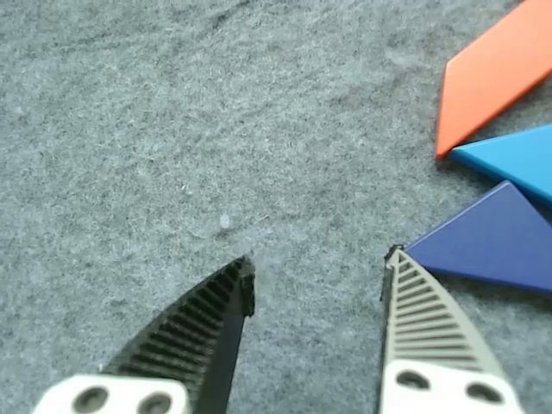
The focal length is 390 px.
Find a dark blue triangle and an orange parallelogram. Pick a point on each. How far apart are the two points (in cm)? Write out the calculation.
Dark blue triangle: pixel (497, 241), depth ≈ 12.5 cm
Orange parallelogram: pixel (509, 58), depth ≈ 13.6 cm
Offset in the image plane ≈ 6.4 cm
Depth offset = 13.6 - 12.5 = 1.1 cm
Straight-line distance = √(offset in the image plane² + depth offset²) = √(6.4² + 1.1²) = 6.5 cm
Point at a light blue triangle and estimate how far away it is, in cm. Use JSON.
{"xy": [518, 157], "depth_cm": 13.0}
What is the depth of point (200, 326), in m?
0.095
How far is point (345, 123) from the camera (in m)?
0.155
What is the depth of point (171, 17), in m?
0.184
